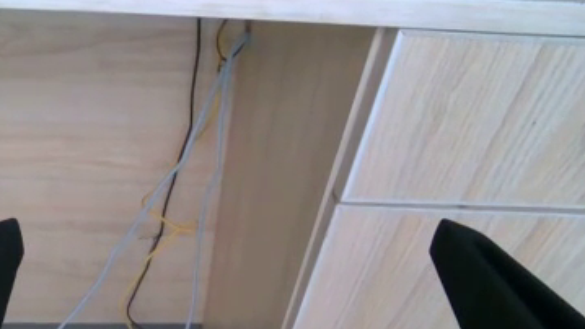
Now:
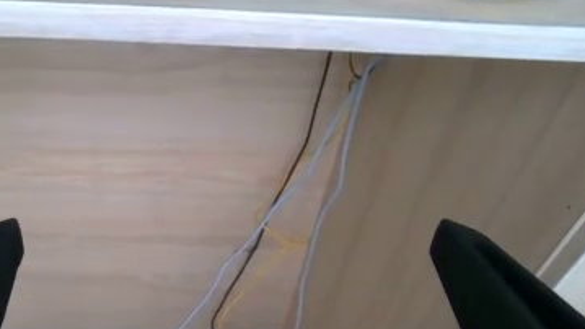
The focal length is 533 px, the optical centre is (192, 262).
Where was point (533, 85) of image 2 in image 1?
[307, 56]
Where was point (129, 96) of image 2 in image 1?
[6, 81]
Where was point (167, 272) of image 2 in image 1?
[75, 259]
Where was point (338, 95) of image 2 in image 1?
[210, 78]
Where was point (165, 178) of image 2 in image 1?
[56, 163]
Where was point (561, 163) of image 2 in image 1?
[319, 133]
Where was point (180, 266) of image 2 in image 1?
[87, 253]
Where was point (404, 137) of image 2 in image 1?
[252, 118]
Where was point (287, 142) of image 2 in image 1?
[172, 127]
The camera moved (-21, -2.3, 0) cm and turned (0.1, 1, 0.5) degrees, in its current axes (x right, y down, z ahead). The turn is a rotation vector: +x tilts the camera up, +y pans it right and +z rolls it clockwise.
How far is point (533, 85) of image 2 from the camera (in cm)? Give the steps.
Match in image 1: (307, 56)
Lens distortion: small
Without the rotation = (307, 56) rotated by (-0.1, -1, -0.5) degrees = (295, 57)
Shift in x = 295 − 533 = -238 px
Pixels from centre = 295 − 192 = 103 px
Depth = (focal length × move right − pixels from centre × move ahead) ÷ shift = (533 × (-21) − 103 × 0) ÷ (-238) = (-11193 − 0) ÷ (-238) = -11193 ÷ (-238) = 47.0 cm
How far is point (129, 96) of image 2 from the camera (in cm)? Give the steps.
Match in image 1: (6, 81)
Lens distortion: small
Without the rotation = (6, 81) rotated by (-0.1, -1, -0.5) degrees = (-6, 83)
Shift in x = -6 − 129 = -135 px
Pixels from centre = -6 − 192 = -198 px
Depth = (focal length × move right − pixels from centre × move ahead) ÷ shift = (533 × (-21) − (-198) × 0) ÷ (-135) = (-11193 − 0) ÷ (-135) = -11193 ÷ (-135) = 82.9 cm
